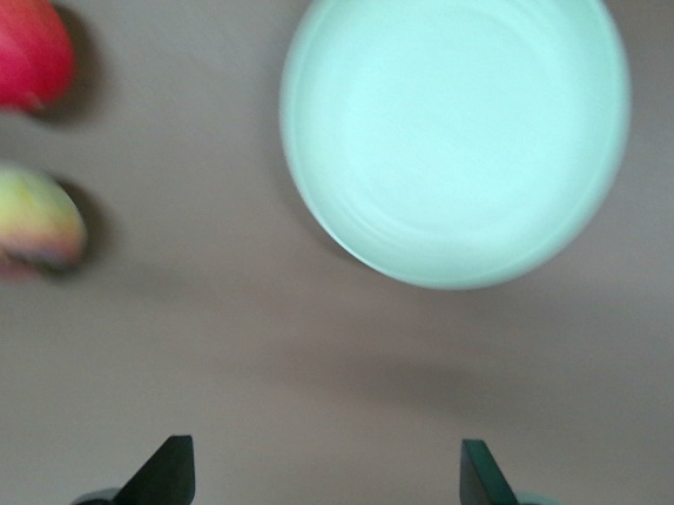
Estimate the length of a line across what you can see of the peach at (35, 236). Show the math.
Physical size ≈ 7.0 cm
Edge pixels: (35, 172), (35, 275)
Size in pixels = 275 - 172 = 103 px
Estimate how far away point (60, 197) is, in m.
0.294
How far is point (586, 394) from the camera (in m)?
0.382
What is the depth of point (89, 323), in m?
0.362
